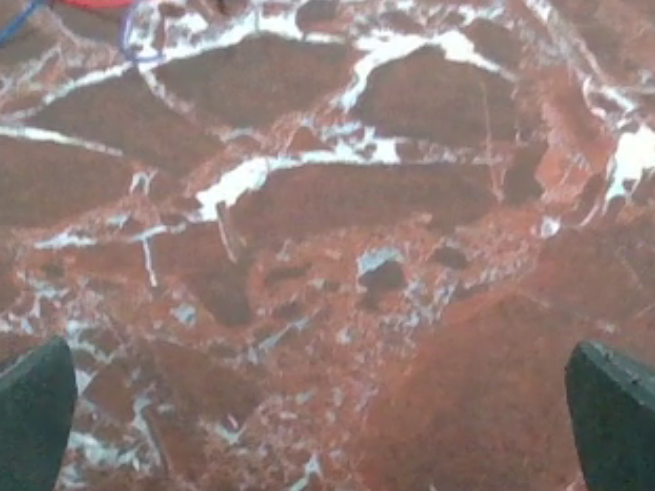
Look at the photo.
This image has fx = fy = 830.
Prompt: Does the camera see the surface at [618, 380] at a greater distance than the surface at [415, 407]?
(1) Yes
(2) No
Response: 2

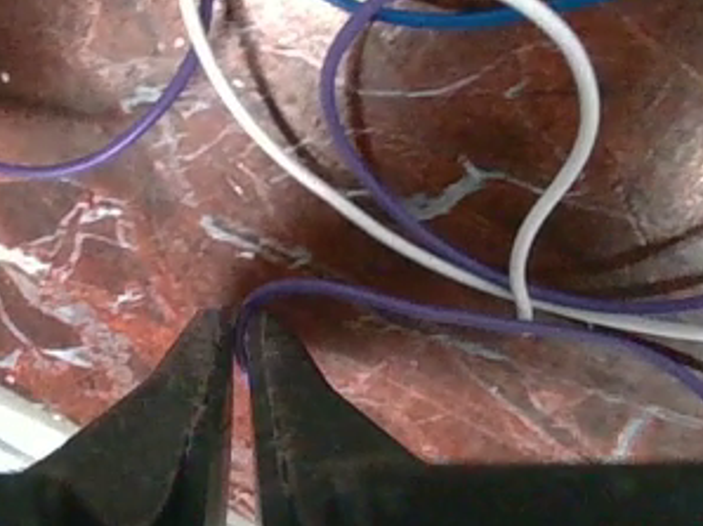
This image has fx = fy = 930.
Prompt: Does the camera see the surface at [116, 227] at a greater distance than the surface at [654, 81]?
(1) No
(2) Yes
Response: 2

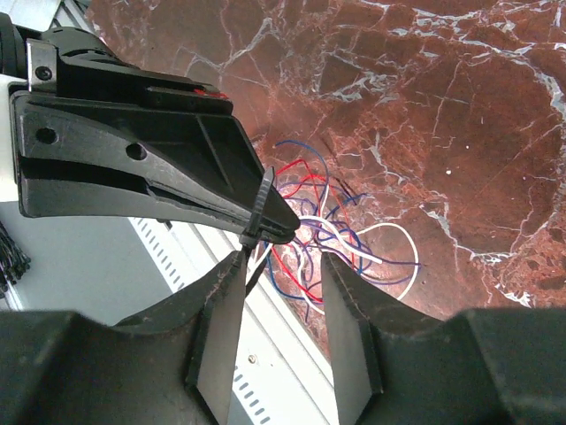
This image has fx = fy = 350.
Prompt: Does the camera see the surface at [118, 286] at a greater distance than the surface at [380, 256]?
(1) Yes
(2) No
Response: 1

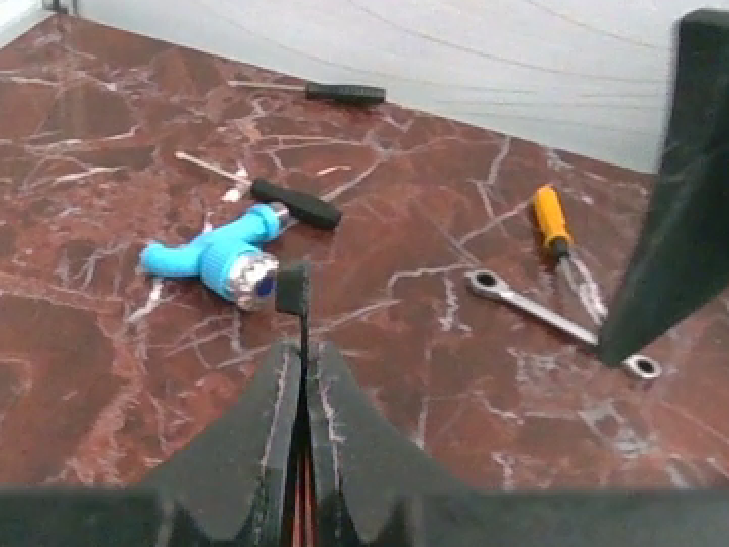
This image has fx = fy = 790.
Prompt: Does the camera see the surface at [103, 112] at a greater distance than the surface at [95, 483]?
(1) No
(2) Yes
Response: 2

